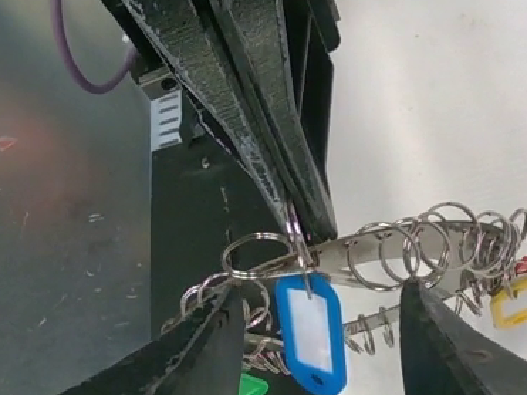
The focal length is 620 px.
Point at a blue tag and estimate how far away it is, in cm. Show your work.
Location: (310, 331)
Edge pixels: (283, 341), (342, 332)
Apparent size = sqrt((342 - 283)^2 + (341 - 332)^2) = 60 px
Real size: about 1.8 cm
Depth = focal length * real size / apparent size = 620 * 1.8 / 60 = 18.6 cm
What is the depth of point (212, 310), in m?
0.121
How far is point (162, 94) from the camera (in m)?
0.501
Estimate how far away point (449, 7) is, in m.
0.473
